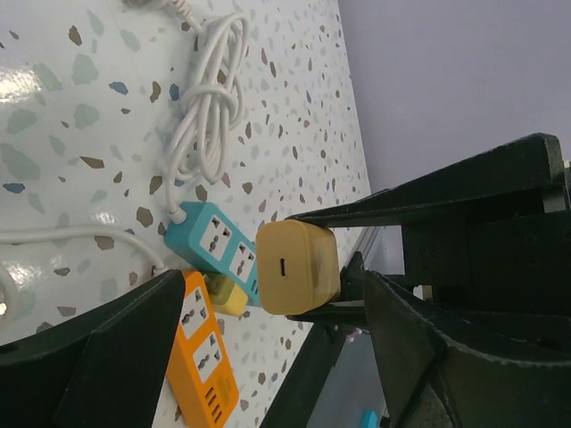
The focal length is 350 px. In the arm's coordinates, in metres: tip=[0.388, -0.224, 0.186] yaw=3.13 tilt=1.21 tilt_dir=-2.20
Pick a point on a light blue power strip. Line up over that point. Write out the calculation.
Light blue power strip: pixel (209, 241)
Going straight down, the gripper lands at: (64, 253)
Error right in the picture ≈ 0.113 m
Error up in the picture ≈ 0.006 m
Picture right, in the arm's axes = (cos(yaw), sin(yaw)) = (cos(3.13), sin(3.13)) = (-1.000, 0.012)
Picture up, in the arm's axes = (-sin(yaw), cos(yaw)) = (-0.012, -1.000)
Move = error right × picture right + error up × picture up = 0.113 × (-1.000, 0.012) + 0.006 × (-0.012, -1.000) = (-0.113, -0.005) m
Target = tip + move = (0.388, -0.224) + (-0.113, -0.005) = (0.275, -0.229) m
Length of the move = √((-0.113)² + (-0.005)²) = 0.113 m
Already lined up (within 0.02 m)? 0.113 ≥ 0.02, so no
